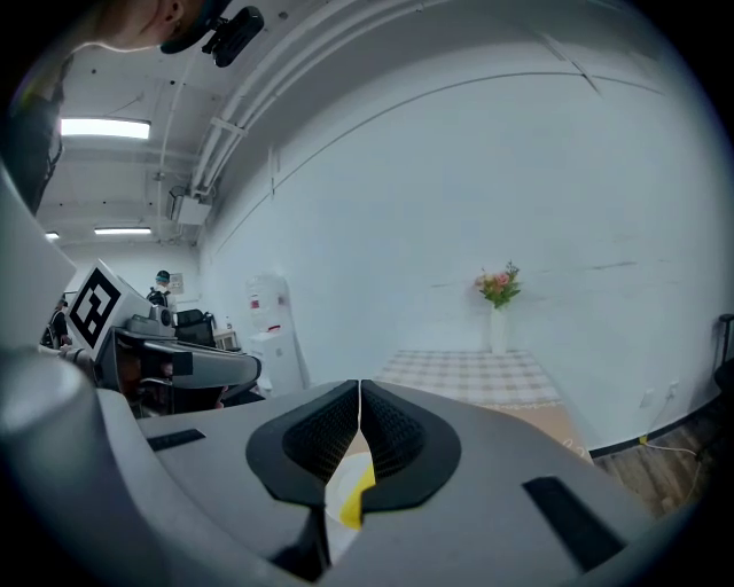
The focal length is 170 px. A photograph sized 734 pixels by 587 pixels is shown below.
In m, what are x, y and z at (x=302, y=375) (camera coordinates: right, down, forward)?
(-0.543, 0.713, 1.395)

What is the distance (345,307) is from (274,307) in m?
0.673

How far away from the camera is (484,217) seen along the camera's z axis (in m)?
0.613

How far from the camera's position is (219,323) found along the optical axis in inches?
110.26

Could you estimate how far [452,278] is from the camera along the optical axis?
28.31 inches

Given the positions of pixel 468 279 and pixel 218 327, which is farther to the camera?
pixel 218 327

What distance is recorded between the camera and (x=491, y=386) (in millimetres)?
420

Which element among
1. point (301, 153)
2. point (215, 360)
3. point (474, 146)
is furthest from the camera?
point (301, 153)

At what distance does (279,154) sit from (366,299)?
171.6 cm

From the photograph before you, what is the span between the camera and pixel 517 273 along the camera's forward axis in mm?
481

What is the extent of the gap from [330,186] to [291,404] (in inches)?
49.04

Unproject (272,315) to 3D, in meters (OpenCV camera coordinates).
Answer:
(-0.742, 0.176, 1.305)

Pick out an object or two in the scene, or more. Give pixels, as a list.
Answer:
- corn [354, 497]

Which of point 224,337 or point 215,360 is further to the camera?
point 224,337

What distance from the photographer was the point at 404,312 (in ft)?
2.822

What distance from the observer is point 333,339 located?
1.148 meters

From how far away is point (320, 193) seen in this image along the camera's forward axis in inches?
42.85

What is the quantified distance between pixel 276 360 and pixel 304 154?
1686 millimetres
